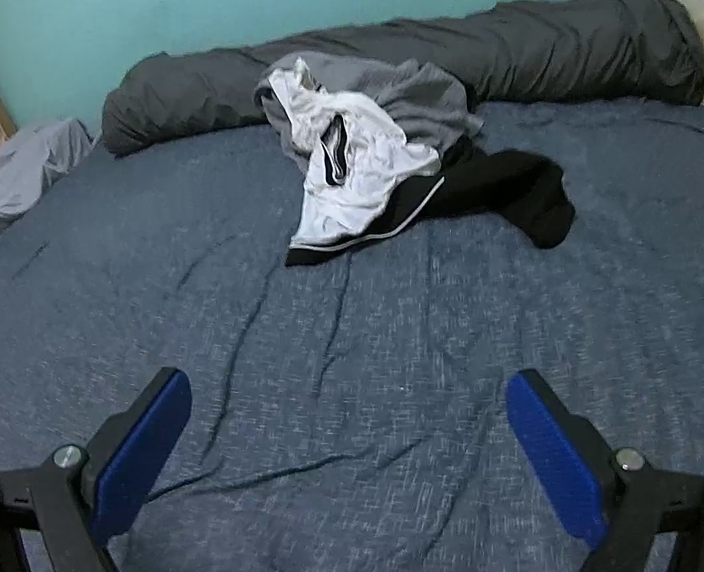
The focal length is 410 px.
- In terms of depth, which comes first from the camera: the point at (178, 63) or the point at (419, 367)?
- the point at (419, 367)
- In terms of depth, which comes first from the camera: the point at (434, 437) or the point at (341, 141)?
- the point at (434, 437)
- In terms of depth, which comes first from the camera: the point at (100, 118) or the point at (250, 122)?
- the point at (250, 122)
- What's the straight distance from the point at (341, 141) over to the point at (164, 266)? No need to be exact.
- ~35 cm
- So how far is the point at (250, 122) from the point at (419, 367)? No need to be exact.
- ~79 cm
